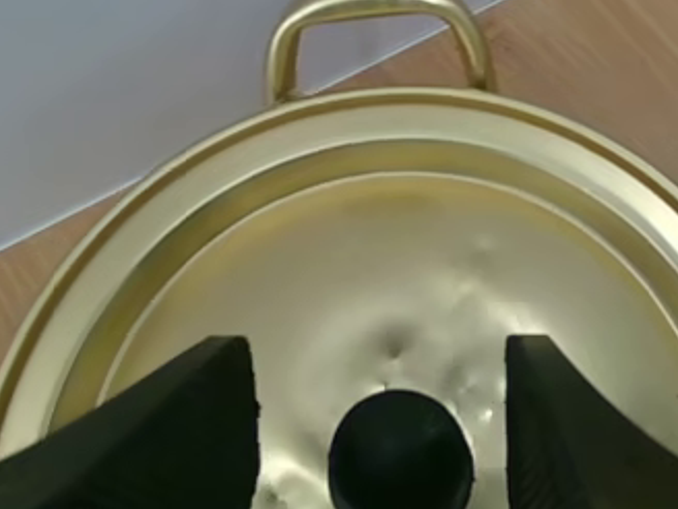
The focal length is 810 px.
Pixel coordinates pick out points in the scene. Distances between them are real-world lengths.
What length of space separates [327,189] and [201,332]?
0.134ft

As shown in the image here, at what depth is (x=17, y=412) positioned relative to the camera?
7.01 inches

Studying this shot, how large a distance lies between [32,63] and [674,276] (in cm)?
16.0

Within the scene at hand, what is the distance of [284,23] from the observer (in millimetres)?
182

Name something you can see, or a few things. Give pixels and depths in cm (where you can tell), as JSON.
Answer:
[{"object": "round golden metal lid", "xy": [492, 232], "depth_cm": 18.0}, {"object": "black round knob", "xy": [399, 464]}]

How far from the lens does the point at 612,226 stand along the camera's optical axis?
17.7 cm

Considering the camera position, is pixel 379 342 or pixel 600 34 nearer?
pixel 379 342

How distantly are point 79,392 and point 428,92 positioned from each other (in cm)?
9.8

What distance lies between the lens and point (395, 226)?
0.182 meters

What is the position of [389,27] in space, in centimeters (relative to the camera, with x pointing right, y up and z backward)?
(1.7, 7.6, -26.5)

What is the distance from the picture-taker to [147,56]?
0.729 ft

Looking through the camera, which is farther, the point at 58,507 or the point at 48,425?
the point at 48,425

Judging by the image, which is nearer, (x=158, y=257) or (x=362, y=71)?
(x=158, y=257)

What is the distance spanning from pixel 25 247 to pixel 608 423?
22.4 centimetres

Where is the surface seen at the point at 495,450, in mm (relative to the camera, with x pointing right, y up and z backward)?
(32, -40, -165)

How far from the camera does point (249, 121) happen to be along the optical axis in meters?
0.190

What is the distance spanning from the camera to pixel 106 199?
0.273m

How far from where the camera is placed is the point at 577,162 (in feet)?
0.590
